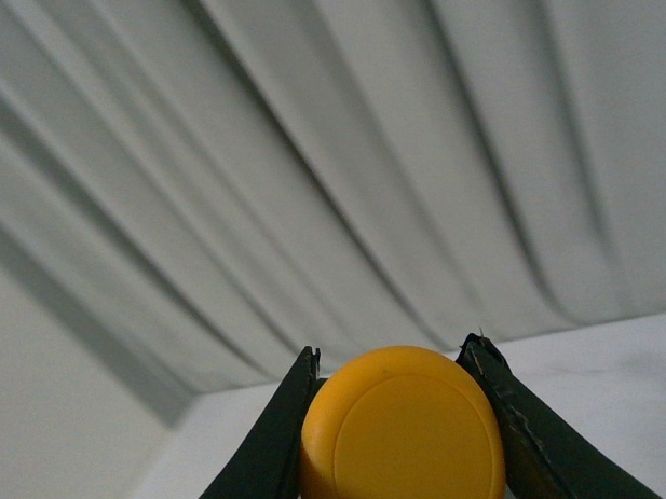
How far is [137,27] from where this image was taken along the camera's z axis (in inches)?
16.41

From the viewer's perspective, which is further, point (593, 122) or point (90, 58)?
point (90, 58)

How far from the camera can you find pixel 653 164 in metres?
0.34

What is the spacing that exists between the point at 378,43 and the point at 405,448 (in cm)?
35.2

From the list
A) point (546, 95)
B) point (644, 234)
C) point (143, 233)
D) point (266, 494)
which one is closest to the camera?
point (266, 494)

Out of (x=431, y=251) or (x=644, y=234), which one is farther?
(x=431, y=251)

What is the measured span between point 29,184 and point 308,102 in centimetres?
47.9

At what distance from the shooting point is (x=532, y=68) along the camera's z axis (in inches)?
13.08

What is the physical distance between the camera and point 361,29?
35.4cm

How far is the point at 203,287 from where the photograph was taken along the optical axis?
653 mm

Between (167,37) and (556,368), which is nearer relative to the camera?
(167,37)

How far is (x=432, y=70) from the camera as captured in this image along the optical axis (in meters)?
0.36

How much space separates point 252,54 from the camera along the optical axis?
0.39 meters

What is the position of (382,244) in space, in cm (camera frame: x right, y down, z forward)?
(5.6, -0.6, 48.8)

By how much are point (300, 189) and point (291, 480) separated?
0.43m

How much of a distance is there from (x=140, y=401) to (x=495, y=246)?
2.406ft

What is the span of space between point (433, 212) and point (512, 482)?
38.7cm

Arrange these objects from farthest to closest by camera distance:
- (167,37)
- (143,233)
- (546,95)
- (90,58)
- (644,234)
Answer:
(143,233), (90,58), (167,37), (644,234), (546,95)

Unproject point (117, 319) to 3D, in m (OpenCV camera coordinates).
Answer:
(-0.401, 0.131, 0.797)

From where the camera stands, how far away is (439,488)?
69 mm

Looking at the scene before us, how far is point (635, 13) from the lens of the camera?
29.2cm

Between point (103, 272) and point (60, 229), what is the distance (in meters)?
0.09

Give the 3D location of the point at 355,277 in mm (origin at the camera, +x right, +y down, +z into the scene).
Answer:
(29, 35, 540)
